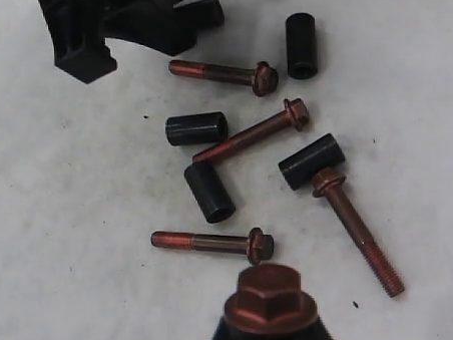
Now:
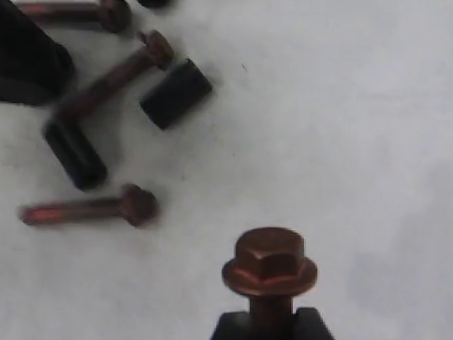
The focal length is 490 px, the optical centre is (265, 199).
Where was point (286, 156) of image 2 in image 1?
[403, 228]
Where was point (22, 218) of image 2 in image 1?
[149, 238]
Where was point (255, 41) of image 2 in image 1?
[388, 119]
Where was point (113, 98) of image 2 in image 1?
[249, 149]
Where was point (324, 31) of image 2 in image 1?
out of view
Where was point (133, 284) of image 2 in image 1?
hidden
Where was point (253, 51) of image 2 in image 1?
[385, 128]
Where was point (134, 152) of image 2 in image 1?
[261, 200]
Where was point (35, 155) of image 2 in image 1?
[172, 187]
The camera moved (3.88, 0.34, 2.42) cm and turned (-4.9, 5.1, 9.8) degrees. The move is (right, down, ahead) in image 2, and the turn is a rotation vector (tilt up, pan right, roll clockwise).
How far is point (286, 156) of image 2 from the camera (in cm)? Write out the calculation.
Match in image 1: (403, 228)
Lens distortion: small
With the camera's turn undone = (403, 228) rotated by (4.9, -5.1, -9.8) degrees = (356, 166)
Parallax in x = 356 - 286 = 70 px
Pixels from centre = 356 - 265 = 91 px
Depth = (focal length * move right - pixels from centre * move ahead) / parallax = (490 * 3.88 - 91 * 2.42) / 70 = (1901.2 - 220.22) / 70 = 1680.98 / 70 = 24.0 cm
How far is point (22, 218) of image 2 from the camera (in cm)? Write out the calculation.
Match in image 1: (149, 238)
Lens distortion: small
With the camera's turn undone = (149, 238) rotated by (4.9, -5.1, -9.8) degrees = (108, 220)
Parallax in x = 108 - 22 = 86 px
Pixels from centre = 108 - 265 = -157 px
Depth = (focal length * move right - pixels from centre * move ahead) / parallax = (490 * 3.88 - (-157) * 2.42) / 86 = (1901.2 - (-379.94)) / 86 = 2281.14 / 86 = 26.5 cm
